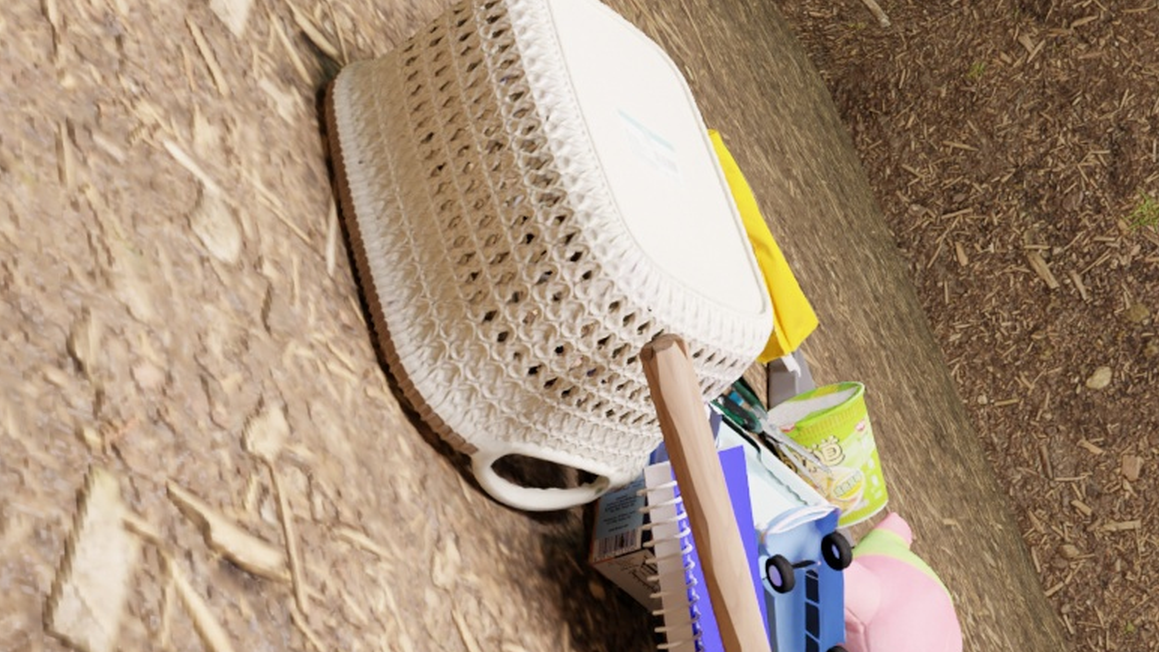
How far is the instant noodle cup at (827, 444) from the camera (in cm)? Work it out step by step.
Edges: (815, 387), (846, 527)
True span: about 12.7 cm
Span in pixels = sqrt((846 - 815)^2 + (527 - 387)^2) = 143 px
Focal length: about 1380 px
Distance = focal length * true span / span in pixels = 1380 * 12.7 / 143 = 122.6 cm
